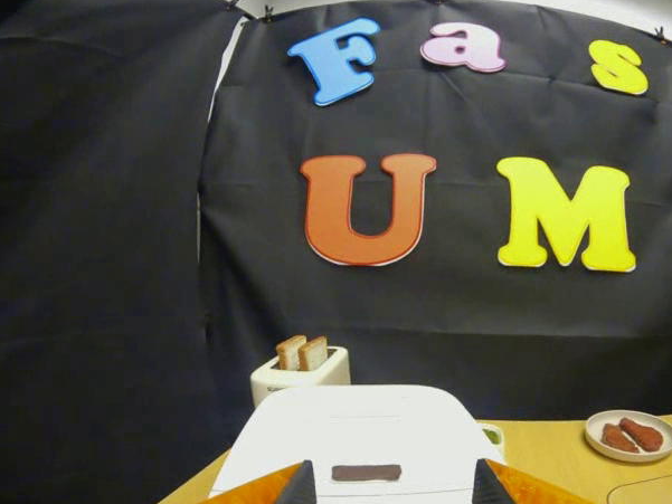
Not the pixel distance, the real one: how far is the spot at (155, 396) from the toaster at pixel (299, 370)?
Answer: 15.6 in
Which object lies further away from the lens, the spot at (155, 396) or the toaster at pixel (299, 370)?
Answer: the spot at (155, 396)
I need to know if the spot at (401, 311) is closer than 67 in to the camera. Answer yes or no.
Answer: yes
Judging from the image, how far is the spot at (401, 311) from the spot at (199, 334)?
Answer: 19.0 in
